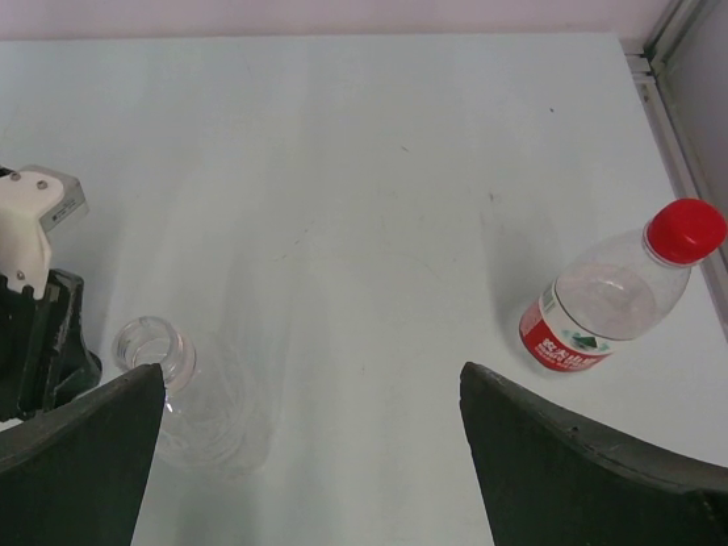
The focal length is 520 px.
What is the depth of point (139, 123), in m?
0.540
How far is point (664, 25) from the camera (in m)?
0.577
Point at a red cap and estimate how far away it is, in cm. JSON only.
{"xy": [689, 229], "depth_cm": 25.8}
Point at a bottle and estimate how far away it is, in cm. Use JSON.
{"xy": [615, 292], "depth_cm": 30.6}
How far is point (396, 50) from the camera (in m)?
0.576
